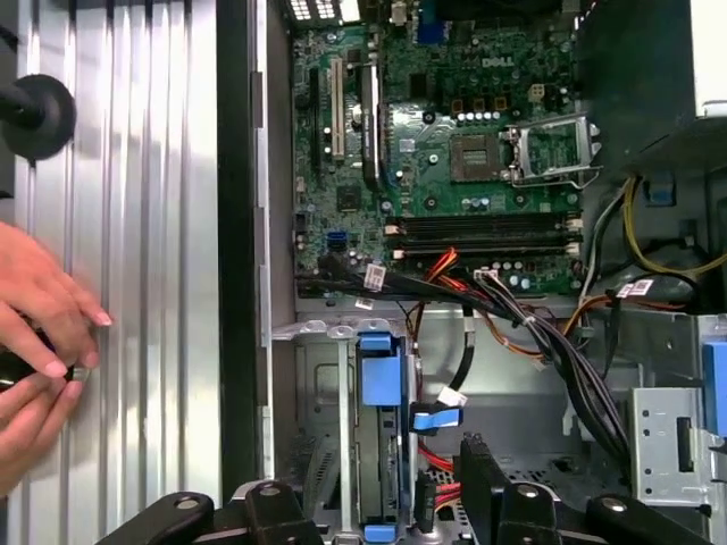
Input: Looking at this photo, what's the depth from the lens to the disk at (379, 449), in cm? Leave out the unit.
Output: 25.4
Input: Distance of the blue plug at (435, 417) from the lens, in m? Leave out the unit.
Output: 0.204
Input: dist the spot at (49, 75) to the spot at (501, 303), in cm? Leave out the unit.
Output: 48.0
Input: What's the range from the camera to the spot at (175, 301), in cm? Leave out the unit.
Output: 42.4
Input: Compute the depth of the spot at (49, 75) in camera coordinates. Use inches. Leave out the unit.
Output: 17.4
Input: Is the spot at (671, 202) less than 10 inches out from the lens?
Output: No.
